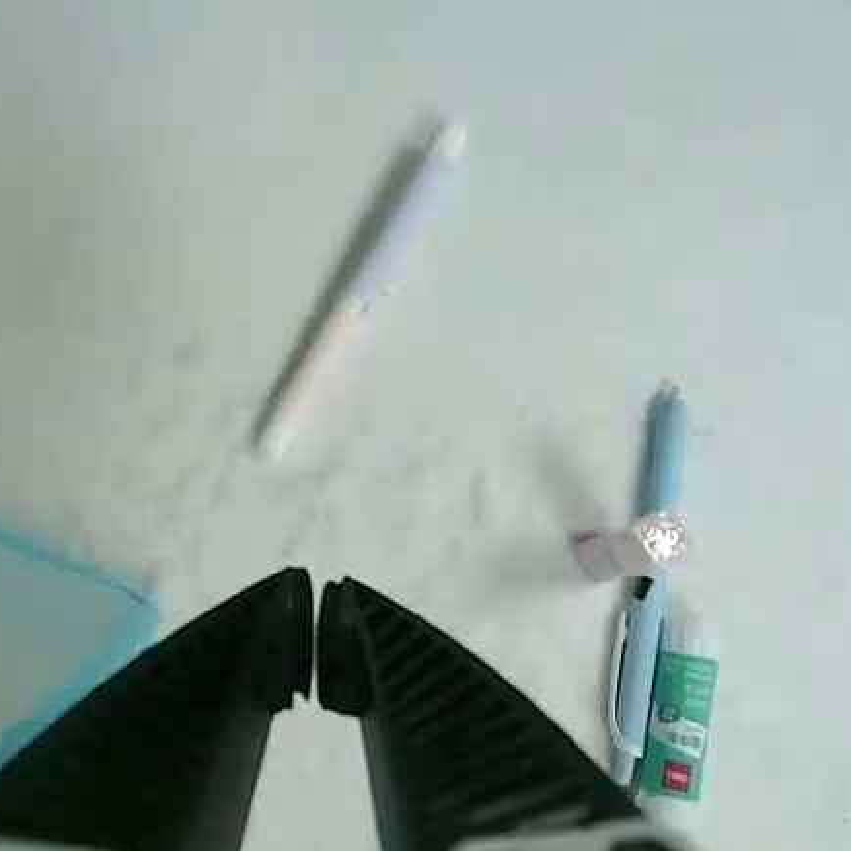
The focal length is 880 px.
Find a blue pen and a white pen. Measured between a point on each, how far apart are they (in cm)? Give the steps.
Blue pen: pixel (670, 423), depth ≈ 34.2 cm
White pen: pixel (407, 219), depth ≈ 35.5 cm
Difference across the image ≈ 13.0 cm
Depth difference = 35.5 − 34.2 = 1.3 cm
Total distance = √(difference across the image² + depth difference²) = √(13.0² + 1.3²) = 13.1 cm
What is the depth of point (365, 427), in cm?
34.2
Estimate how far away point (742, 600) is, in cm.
33.4
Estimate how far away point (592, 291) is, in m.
0.352
